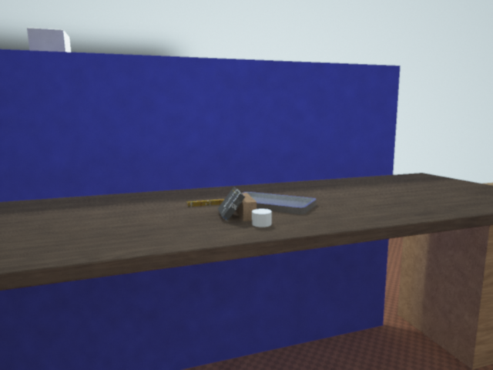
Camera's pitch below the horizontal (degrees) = 11
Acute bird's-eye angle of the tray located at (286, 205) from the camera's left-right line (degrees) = 28
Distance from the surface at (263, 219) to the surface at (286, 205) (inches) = 7
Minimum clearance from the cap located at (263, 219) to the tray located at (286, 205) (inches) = 4
